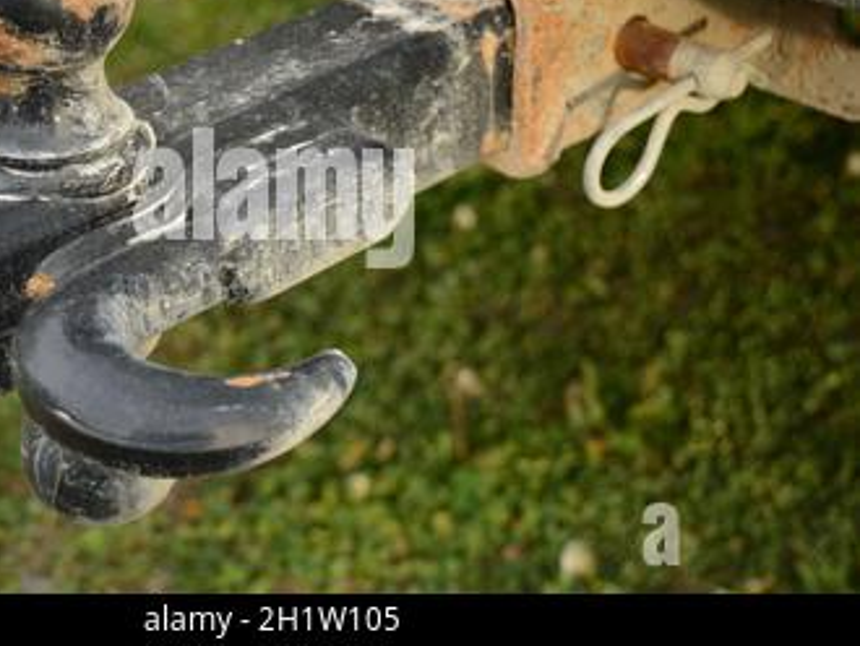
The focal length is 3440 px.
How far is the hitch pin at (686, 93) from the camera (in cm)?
104.9
